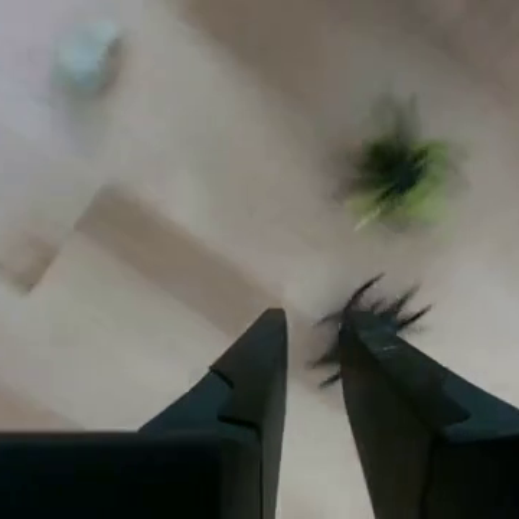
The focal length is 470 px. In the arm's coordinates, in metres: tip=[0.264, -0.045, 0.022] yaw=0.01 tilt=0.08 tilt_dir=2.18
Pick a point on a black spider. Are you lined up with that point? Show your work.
Black spider: at (404, 319)
Going straight down, the gripper lands at: (319, 288)
Error right in the image ≈ 0.026 m
Error up in the image ≈ -0.010 m
Image right, in the arm's axes = (cos(yaw), sin(yaw)) = (cos(0.01), sin(0.01)) = (1.000, 0.010)
Image up, in the arm's axes = (-sin(yaw), cos(yaw)) = (-0.010, 1.000)
Move = error right × image right + error up × image up = 0.026 × (1.000, 0.010) + (-0.010) × (-0.010, 1.000) = (0.026, -0.010) m
Target = tip + move = (0.264, -0.045) + (0.026, -0.010) = (0.290, -0.055) m
Distance to move = √(0.026² + (-0.010)²) = 0.028 m
Lined up (within 0.02 m)? 0.028 ≥ 0.02, so no
